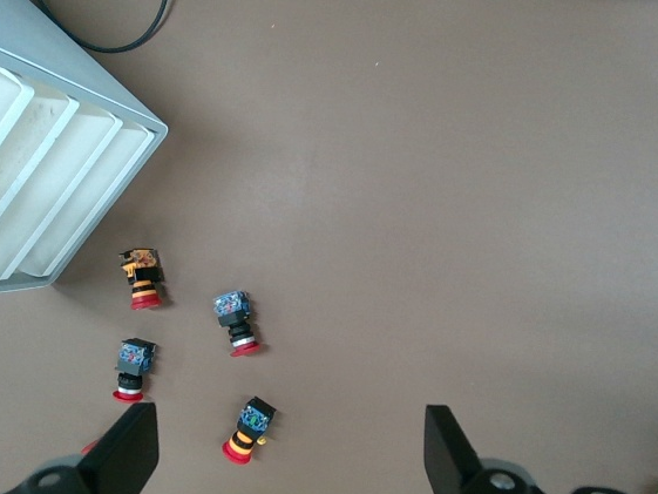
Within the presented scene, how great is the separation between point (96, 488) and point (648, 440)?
0.573 meters

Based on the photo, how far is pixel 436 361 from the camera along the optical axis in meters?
0.530

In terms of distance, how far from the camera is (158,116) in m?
0.590

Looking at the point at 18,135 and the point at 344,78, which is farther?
the point at 344,78

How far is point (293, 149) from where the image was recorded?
557 mm

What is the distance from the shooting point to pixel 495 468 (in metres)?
0.107

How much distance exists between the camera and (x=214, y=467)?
0.586 m

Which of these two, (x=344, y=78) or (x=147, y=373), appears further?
(x=147, y=373)

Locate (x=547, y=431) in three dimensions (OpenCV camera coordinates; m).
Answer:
(0.245, 0.208, 0.509)

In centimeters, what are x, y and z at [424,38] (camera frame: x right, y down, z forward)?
(10.8, -23.8, 52.5)

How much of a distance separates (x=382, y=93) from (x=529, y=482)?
0.489m

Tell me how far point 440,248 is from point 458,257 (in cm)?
2.2

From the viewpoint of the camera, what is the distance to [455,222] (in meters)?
0.523

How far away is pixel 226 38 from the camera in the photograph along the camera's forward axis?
570 millimetres

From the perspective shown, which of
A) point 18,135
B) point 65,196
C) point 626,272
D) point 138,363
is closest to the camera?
point 18,135

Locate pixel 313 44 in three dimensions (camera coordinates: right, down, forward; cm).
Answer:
(-1.9, -24.3, 54.9)

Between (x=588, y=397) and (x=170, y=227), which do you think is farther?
(x=170, y=227)

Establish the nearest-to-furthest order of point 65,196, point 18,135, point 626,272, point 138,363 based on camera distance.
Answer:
1. point 18,135
2. point 626,272
3. point 65,196
4. point 138,363

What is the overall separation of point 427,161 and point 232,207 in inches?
9.60

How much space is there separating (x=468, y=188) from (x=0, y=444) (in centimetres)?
75.0

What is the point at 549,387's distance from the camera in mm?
507

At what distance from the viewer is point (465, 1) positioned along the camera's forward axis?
1.693 feet

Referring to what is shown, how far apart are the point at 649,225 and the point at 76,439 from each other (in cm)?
77.0
